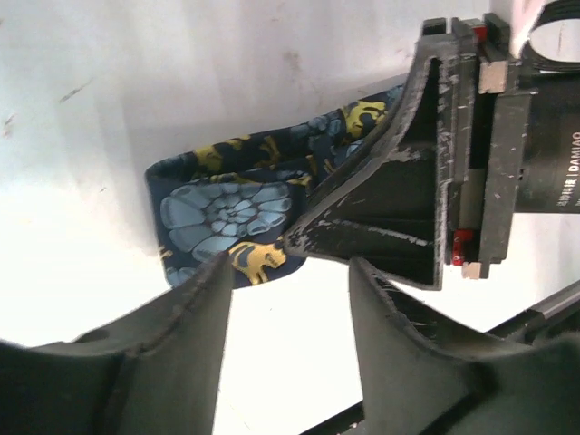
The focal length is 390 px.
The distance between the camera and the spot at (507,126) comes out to 0.127 metres.
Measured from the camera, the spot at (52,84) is 0.183 metres away.
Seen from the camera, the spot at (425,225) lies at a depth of 0.166 metres.
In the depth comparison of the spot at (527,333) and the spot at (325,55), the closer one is the spot at (325,55).
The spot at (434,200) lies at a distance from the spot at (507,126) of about 0.042 metres.
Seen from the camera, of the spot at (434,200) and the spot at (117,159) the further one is the spot at (117,159).
